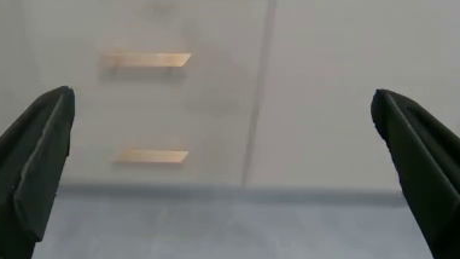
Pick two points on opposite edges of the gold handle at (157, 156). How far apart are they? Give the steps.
True span ≈ 14.8 cm
Opposite edges: (117, 155), (185, 157)
Span in the image = √((185 − 117)² + (157 − 155)²) = 68 px
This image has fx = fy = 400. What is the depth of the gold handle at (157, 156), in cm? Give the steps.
Distance from the camera = focal length × true span / span in the image = 400 × 14.8 / 68 = 87.1 cm
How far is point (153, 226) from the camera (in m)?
0.898
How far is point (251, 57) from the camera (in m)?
0.707
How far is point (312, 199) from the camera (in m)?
0.960
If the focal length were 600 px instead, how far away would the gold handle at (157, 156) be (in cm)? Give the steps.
Distance from the camera = focal length × true span / span in the image = 600 × 14.8 / 68 = 130.6 cm
